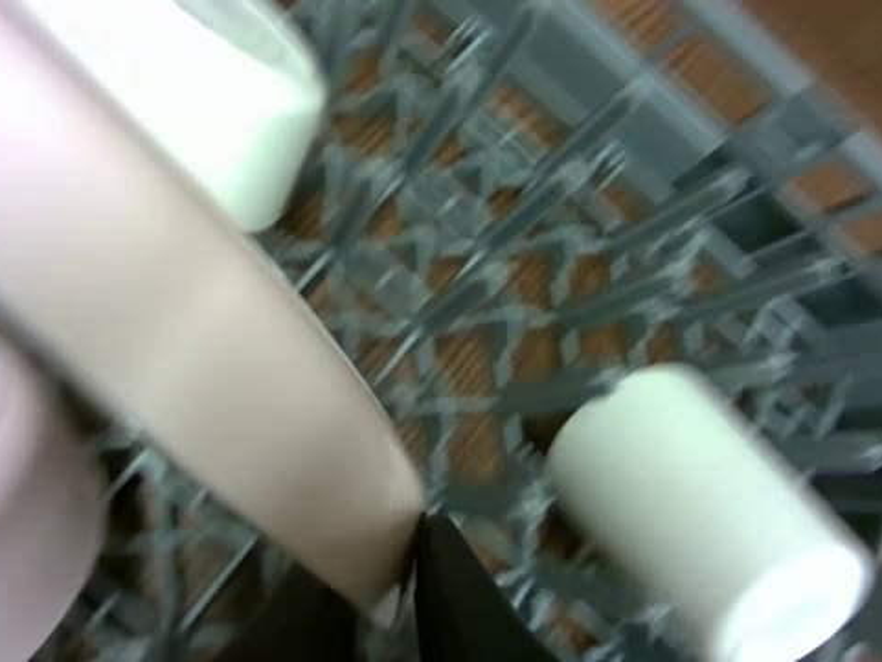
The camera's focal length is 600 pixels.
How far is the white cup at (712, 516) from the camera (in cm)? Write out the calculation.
Actual size ≈ 6.4 cm
Opposite edges: (641, 583), (778, 455)
Apparent size = √((778 - 641)² + (583 - 455)²) = 187 px
Depth = focal length · actual size / apparent size = 600 · 6.4 / 187 = 20.5 cm
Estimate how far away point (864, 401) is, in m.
0.301
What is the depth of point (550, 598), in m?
0.260
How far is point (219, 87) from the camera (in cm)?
16.8
